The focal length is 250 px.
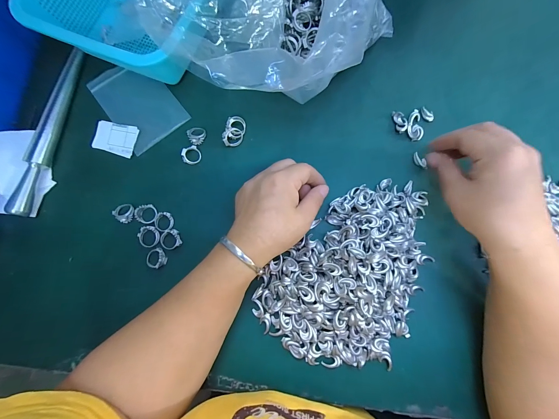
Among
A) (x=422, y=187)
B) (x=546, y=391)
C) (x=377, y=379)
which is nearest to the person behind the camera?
(x=546, y=391)

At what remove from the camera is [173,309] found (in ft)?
0.72

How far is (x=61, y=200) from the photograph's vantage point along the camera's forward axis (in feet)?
1.00

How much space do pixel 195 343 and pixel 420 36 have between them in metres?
0.43

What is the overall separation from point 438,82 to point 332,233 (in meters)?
0.23

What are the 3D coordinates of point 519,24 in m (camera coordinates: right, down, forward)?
(0.308, -0.238, 0.326)

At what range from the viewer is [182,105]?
0.31 meters

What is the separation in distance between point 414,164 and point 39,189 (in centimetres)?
44.0

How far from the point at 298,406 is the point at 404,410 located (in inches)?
4.46

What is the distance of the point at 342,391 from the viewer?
9.92 inches

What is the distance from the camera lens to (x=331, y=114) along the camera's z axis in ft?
1.01

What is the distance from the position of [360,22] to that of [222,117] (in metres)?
0.18

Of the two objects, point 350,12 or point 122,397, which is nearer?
point 122,397

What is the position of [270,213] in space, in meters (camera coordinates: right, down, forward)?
(-0.008, 0.004, 0.225)

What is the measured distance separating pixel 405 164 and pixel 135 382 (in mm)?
336

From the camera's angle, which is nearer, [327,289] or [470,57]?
[327,289]

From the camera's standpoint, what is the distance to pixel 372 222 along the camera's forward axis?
257mm

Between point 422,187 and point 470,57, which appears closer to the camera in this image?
point 422,187

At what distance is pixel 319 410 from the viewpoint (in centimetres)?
22.2

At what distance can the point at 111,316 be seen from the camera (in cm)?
31.5

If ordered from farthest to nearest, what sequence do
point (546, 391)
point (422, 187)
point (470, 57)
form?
point (470, 57), point (422, 187), point (546, 391)

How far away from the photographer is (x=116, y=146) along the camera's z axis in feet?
1.00

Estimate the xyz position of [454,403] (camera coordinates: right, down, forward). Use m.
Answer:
(0.171, 0.189, 0.247)
